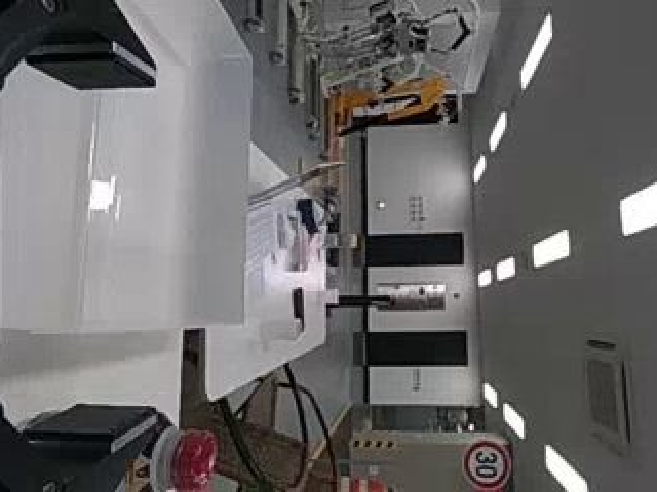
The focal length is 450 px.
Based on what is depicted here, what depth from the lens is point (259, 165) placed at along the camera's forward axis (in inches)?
48.31

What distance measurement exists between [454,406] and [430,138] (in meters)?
6.288

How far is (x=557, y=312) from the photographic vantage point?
466.7 cm

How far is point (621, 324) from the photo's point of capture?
3199 mm

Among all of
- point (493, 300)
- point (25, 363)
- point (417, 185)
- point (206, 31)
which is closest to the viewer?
point (25, 363)

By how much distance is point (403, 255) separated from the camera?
34.265 feet

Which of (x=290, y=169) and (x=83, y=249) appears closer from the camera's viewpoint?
(x=83, y=249)

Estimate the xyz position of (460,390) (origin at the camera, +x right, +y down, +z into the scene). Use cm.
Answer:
(298.6, 326.4, 980.4)

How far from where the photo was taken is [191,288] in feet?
1.782

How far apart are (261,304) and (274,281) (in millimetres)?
125

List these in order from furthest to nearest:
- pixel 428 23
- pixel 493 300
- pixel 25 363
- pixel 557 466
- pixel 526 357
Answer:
1. pixel 493 300
2. pixel 526 357
3. pixel 557 466
4. pixel 428 23
5. pixel 25 363

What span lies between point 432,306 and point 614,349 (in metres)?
6.902

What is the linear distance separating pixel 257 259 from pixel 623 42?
3548 mm

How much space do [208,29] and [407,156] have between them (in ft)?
34.413

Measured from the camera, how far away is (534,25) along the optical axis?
546.2 cm

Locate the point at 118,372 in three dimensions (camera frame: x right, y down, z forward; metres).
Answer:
(-0.203, 0.123, 0.453)

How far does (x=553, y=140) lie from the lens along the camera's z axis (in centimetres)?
480.7

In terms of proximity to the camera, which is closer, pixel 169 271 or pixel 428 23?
pixel 169 271

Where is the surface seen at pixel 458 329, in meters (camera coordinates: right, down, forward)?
(2.986, 1.903, 9.971)

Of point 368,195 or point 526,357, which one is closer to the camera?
point 526,357

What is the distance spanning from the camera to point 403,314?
10.306 meters

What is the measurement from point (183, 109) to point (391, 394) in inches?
407.06

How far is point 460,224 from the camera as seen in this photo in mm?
10181
